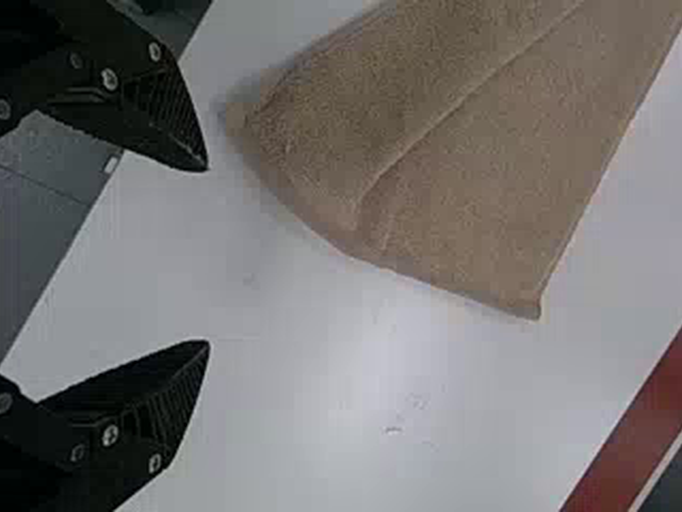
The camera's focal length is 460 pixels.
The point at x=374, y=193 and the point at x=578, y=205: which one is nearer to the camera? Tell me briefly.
That's the point at x=374, y=193.
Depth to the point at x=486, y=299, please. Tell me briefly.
It's roughly 14.5 inches from the lens.
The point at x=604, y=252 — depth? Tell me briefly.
Its depth is about 15.5 inches.
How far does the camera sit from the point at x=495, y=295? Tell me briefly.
Estimated at 14.5 inches.
